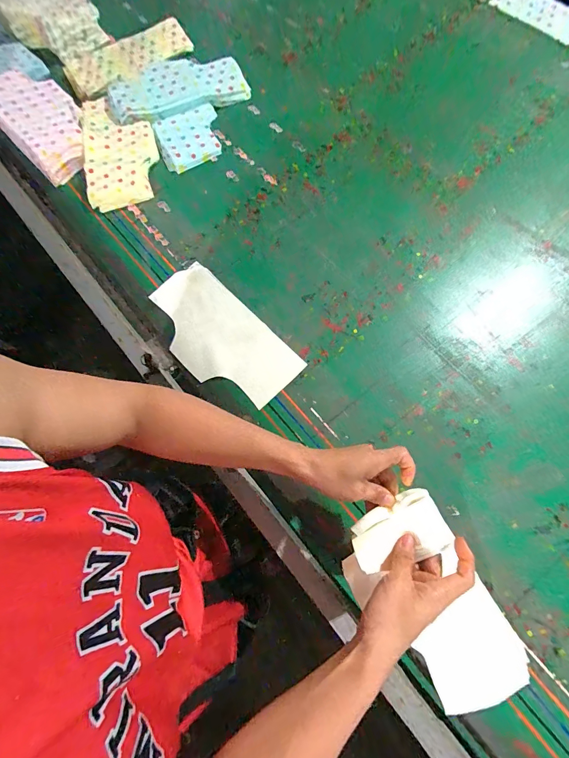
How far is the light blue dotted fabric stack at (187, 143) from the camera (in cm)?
74.8
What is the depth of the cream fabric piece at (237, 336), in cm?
61.4
